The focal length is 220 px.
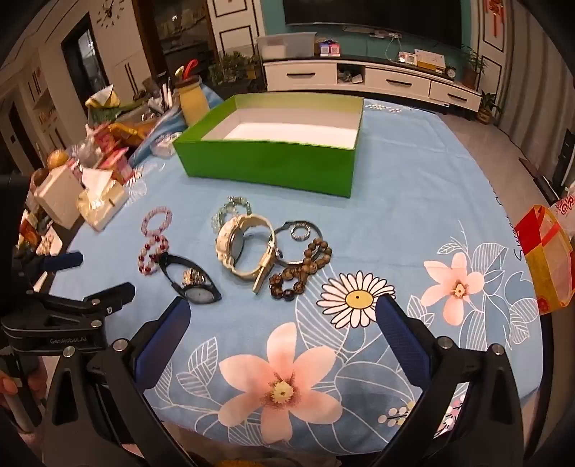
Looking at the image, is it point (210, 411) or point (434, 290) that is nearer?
point (210, 411)

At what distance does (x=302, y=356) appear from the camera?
168 mm

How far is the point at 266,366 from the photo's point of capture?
0.166 m

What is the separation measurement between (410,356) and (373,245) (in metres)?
0.172

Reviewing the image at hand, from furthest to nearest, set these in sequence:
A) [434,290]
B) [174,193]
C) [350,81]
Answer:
1. [350,81]
2. [174,193]
3. [434,290]

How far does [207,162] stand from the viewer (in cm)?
30.7

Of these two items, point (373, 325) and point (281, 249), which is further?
point (281, 249)

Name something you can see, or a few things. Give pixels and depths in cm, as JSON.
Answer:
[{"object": "white TV cabinet", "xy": [370, 79], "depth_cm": 139.6}, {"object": "light-blue flowered cloth", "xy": [413, 201], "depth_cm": 26.0}, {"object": "open green box", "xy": [266, 165], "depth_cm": 27.8}]

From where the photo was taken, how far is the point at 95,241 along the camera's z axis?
0.288 m

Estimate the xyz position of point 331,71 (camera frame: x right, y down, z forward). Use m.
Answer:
(0.379, -1.316, 1.412)

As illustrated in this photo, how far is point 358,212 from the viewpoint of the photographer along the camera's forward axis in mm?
260

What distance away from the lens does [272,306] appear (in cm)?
20.1

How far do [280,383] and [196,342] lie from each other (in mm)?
89

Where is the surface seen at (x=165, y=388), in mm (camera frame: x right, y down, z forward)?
(-115, 150, 152)

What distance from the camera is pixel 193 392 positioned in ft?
0.495

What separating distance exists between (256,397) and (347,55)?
7.170 feet

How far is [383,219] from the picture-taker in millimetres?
249

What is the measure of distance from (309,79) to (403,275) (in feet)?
6.093
